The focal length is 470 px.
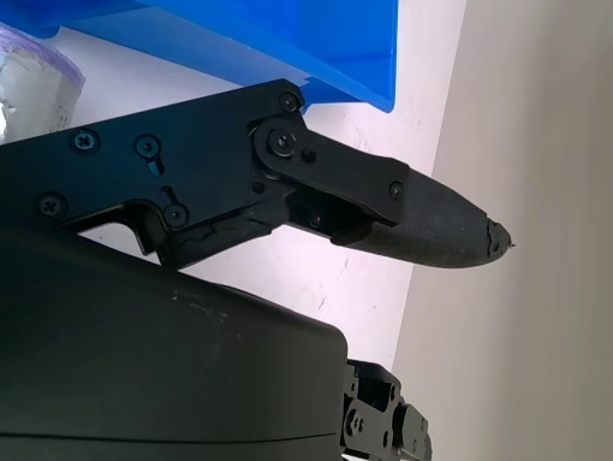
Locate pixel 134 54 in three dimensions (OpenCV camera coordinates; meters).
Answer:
(-0.089, -0.090, 0.240)

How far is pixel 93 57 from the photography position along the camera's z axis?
221 mm

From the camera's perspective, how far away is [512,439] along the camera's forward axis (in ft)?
1.664

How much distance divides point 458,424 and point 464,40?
501mm

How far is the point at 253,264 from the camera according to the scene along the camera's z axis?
1.039 ft

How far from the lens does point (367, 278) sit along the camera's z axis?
1.531 ft

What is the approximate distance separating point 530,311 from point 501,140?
21.7cm

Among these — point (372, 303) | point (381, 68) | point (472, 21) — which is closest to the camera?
point (381, 68)

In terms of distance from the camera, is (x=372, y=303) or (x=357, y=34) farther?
(x=372, y=303)

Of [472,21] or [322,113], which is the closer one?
[322,113]

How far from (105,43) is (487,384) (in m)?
0.498

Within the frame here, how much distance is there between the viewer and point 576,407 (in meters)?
0.496

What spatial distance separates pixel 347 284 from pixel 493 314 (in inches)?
8.48

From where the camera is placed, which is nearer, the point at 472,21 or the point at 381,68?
the point at 381,68

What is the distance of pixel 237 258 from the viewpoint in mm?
303

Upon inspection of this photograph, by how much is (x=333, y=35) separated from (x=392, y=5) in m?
0.047

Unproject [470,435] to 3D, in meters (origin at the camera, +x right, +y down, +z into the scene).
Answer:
(0.179, 0.223, 0.519)

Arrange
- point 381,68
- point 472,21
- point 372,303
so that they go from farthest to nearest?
point 472,21, point 372,303, point 381,68

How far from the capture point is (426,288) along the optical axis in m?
0.567

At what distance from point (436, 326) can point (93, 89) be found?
0.454 m

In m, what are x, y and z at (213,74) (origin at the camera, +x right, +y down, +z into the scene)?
(-0.056, -0.093, 0.279)

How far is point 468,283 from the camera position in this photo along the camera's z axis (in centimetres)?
55.8

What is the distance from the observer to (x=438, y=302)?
56.0 centimetres
